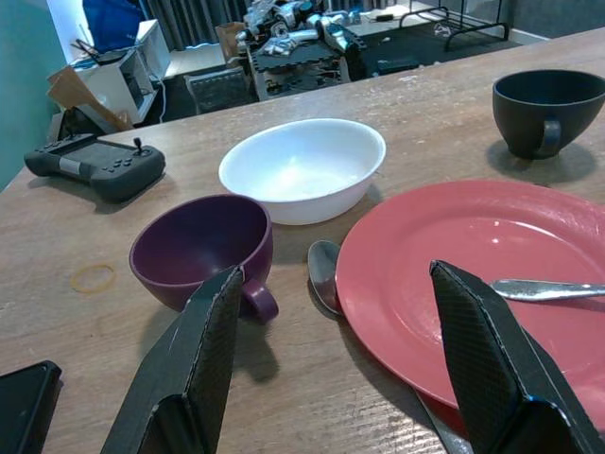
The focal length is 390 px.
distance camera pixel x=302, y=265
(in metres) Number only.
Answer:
0.320
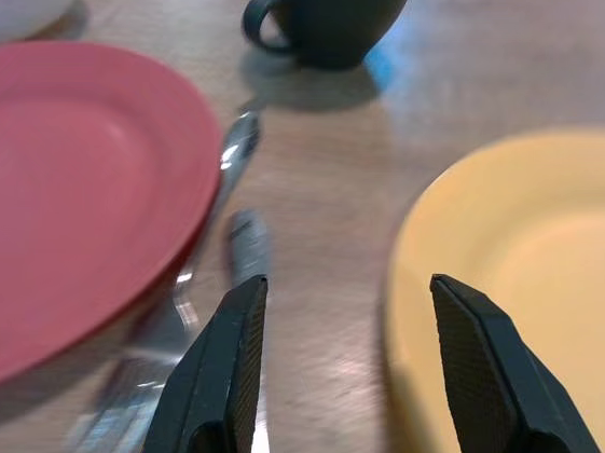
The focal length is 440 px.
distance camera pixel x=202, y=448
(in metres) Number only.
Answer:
0.065
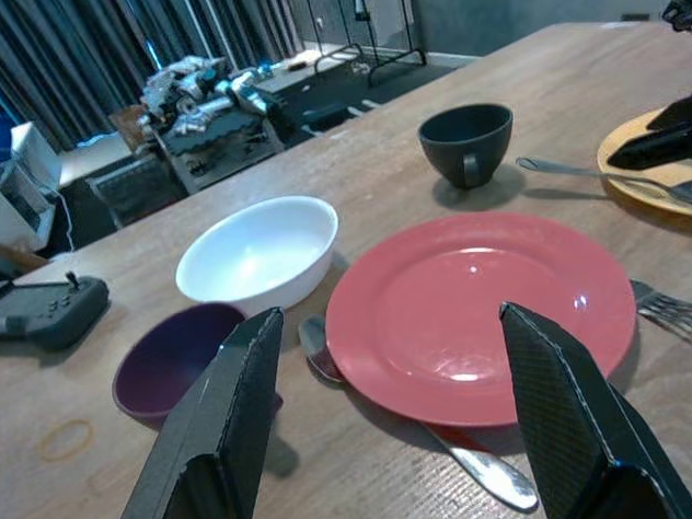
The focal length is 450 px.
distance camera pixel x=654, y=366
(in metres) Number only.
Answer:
0.263
